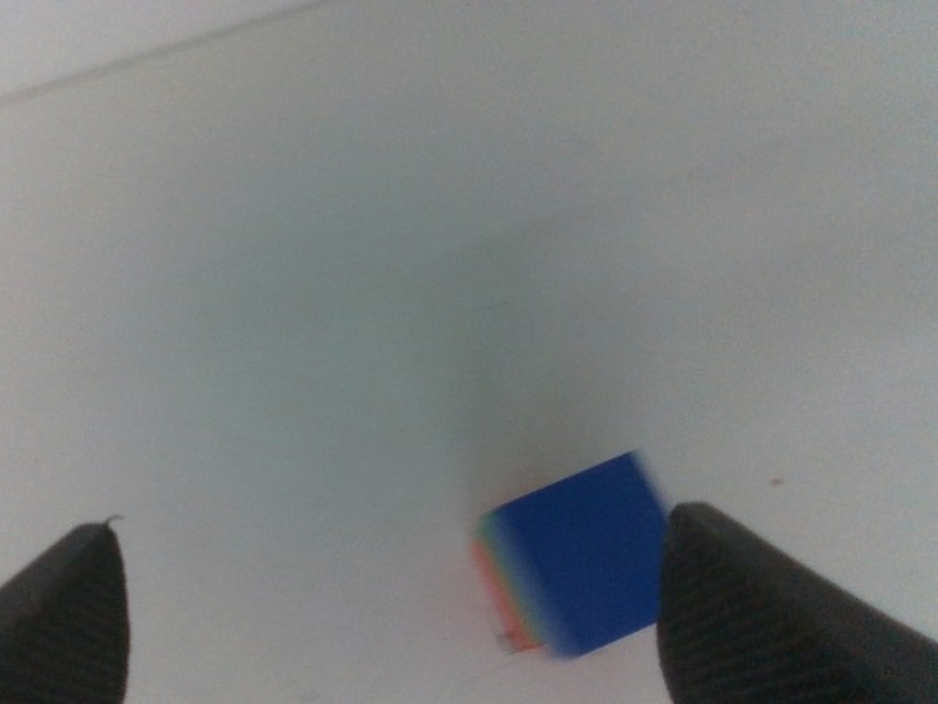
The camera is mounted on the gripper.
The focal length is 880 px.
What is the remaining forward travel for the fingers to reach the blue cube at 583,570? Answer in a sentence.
The remaining forward travel before the fingers are even with the blue cube at 583,570 is 0.130 metres.

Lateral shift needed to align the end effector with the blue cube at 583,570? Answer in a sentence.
The left/right gap between the gripper fingers and the blue cube at 583,570 measures 0.064 metres to the right.

